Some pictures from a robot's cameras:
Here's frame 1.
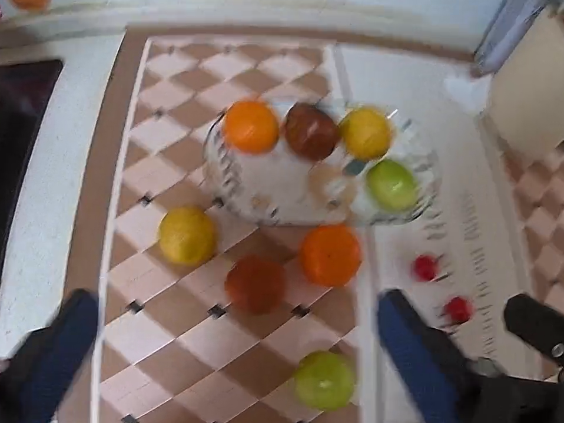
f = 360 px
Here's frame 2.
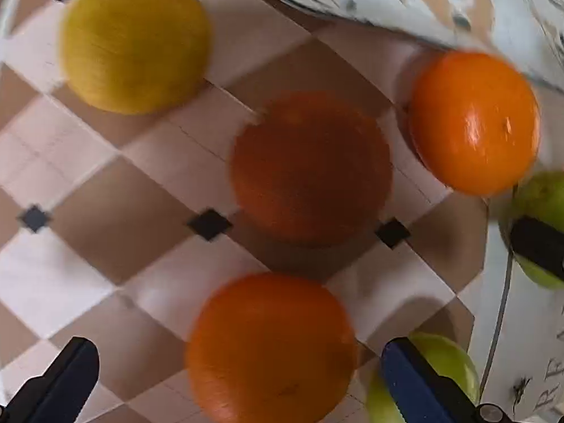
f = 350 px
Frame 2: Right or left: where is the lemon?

left

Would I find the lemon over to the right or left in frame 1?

left

